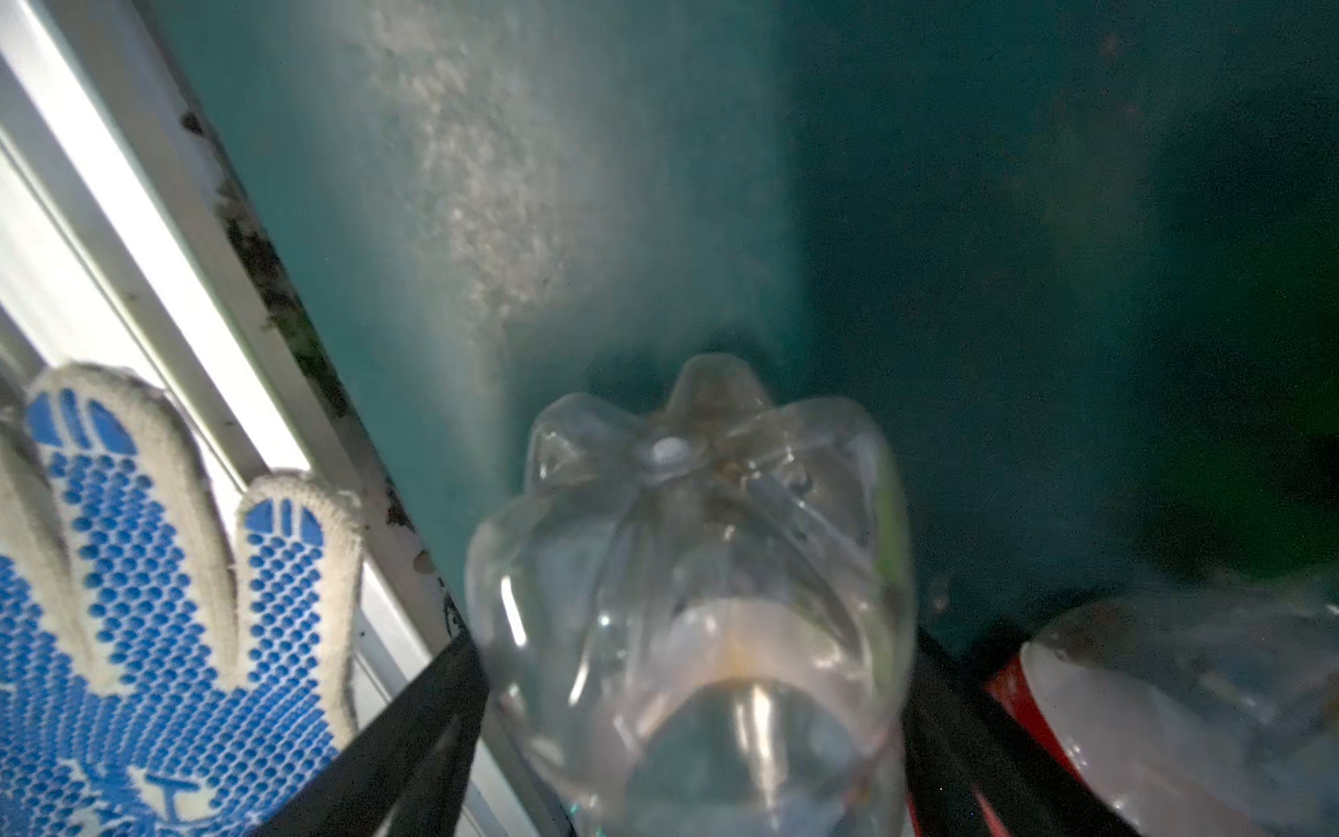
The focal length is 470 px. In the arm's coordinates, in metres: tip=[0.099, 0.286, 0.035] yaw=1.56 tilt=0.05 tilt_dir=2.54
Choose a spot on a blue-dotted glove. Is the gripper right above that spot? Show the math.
Blue-dotted glove: at (146, 581)
Going straight down, the gripper lands at: (660, 566)
Gap right in the picture ≈ -0.114 m
Gap up in the picture ≈ 0.005 m, ignoring height (the point only appears below the landing spot because of the viewpoint)
Picture right, in the arm's axes = (cos(yaw), sin(yaw)) = (cos(1.56), sin(1.56)) = (0.011, 1.000)
Picture up, in the arm's axes = (-sin(yaw), cos(yaw)) = (-1.000, 0.011)
Move = gap right × picture right + gap up × picture up = -0.114 × (0.011, 1.000) + 0.005 × (-1.000, 0.011) = (-0.006, -0.114) m
Target = tip + move = (0.099, 0.286) + (-0.006, -0.114) = (0.093, 0.172) m
Distance to move = √((-0.006)² + (-0.114)²) = 0.114 m
Lined up (within 0.02 m)? 0.114 ≥ 0.02, so no
